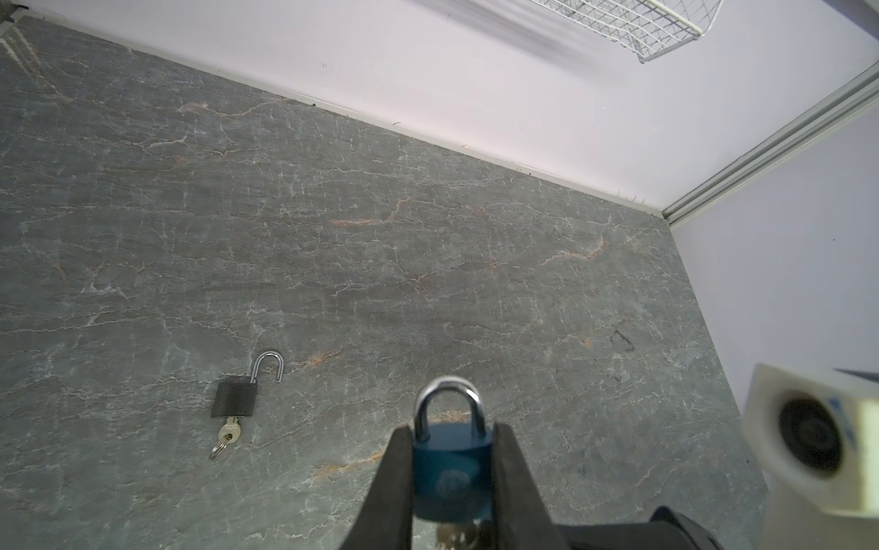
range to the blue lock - 81 millimetres
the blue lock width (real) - 21 millimetres
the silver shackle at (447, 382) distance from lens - 91 millimetres
